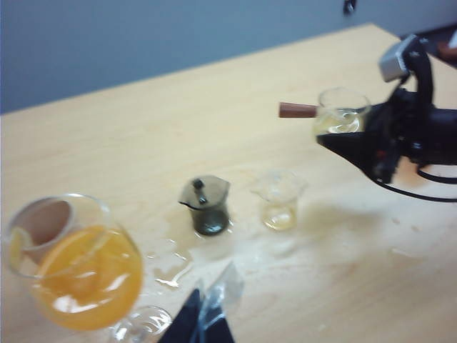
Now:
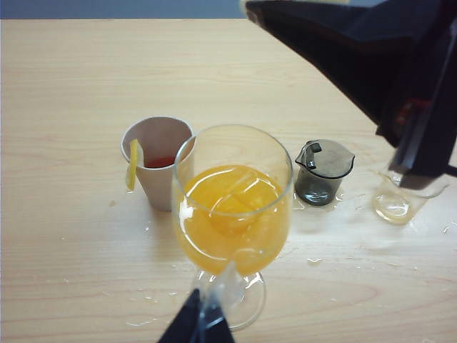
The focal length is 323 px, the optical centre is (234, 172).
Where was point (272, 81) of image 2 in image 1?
[162, 134]
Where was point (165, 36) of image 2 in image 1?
[55, 118]
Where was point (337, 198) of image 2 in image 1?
[231, 223]
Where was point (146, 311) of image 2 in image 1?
out of view
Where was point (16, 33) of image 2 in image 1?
out of view
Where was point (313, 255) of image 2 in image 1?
[217, 281]
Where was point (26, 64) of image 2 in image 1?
out of view
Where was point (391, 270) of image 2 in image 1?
[286, 272]
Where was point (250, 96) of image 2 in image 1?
[144, 153]
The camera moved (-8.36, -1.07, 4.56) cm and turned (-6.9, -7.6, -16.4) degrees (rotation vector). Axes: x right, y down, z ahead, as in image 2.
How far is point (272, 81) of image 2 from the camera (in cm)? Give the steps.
In image 1: (162, 134)
Lens distortion: small
Corrected for the turn = (162, 134) rotated by (6.9, 7.6, 16.4) degrees = (223, 82)
Parallax in x = 223 - 272 = -49 px
Pixels from centre = 223 - 234 = -11 px
Depth = (focal length × move right - pixels from centre × move ahead) / parallax = (323 × (-8.36) - (-11) × 4.56) / (-49) = (-2700.28 - (-50.16)) / (-49) = -2650.12 / (-49) = 54.1 cm
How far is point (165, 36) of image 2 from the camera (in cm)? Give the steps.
In image 1: (55, 118)
Lens distortion: small
Corrected for the turn = (55, 118) rotated by (6.9, 7.6, 16.4) degrees = (129, 40)
Parallax in x = 129 - 165 = -36 px
Pixels from centre = 129 - 234 = -105 px
Depth = (focal length × move right - pixels from centre × move ahead) / parallax = (323 × (-8.36) - (-105) × 4.56) / (-36) = (-2700.28 - (-478.8)) / (-36) = -2221.48 / (-36) = 61.7 cm
